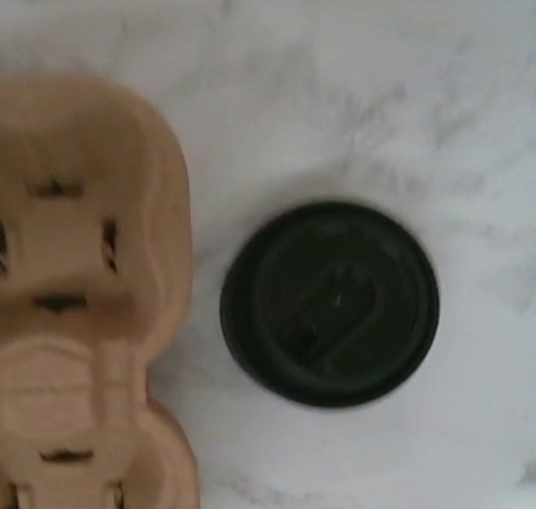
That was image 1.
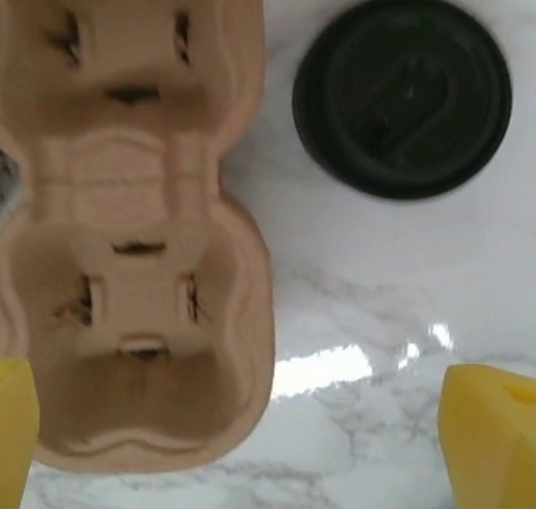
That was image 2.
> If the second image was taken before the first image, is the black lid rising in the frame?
no
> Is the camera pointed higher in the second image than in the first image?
no
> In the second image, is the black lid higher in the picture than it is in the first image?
yes
